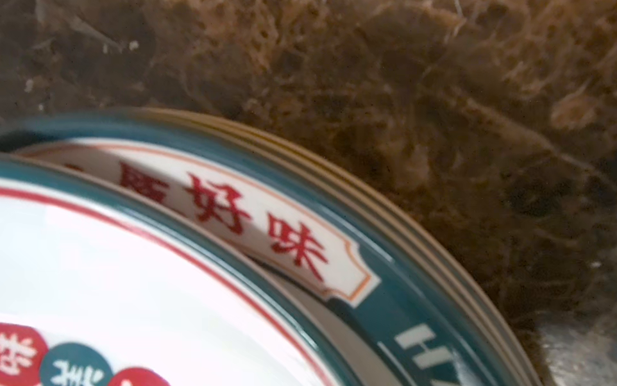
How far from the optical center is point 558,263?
9.3 cm

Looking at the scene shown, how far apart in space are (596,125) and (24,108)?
0.516ft

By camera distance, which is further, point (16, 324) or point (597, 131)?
point (16, 324)

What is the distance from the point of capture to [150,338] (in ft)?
0.340

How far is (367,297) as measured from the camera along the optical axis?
0.266 ft

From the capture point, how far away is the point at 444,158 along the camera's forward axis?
0.100 m

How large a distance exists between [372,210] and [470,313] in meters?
0.025

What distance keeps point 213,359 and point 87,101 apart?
0.265ft

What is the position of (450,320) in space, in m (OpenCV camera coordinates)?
(0.025, 0.021, 0.071)

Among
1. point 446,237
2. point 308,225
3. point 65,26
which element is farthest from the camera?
point 65,26

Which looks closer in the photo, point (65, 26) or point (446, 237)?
point (446, 237)

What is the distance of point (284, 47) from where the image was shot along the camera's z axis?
0.111 meters

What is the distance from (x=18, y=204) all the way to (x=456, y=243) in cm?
9.4

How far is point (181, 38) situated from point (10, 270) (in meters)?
0.066

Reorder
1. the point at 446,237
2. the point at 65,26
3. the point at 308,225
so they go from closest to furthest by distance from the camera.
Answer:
the point at 308,225
the point at 446,237
the point at 65,26

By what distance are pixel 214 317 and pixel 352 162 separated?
4.8 centimetres

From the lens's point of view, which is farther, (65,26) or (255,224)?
(65,26)

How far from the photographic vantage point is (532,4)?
0.292 feet

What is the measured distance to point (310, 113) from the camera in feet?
0.366

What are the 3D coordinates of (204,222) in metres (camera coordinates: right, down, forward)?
(-0.022, 0.007, 0.097)

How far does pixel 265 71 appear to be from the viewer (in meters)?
0.114

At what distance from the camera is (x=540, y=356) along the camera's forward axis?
0.098 m

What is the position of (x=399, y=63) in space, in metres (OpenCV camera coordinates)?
(0.021, -0.027, 0.101)
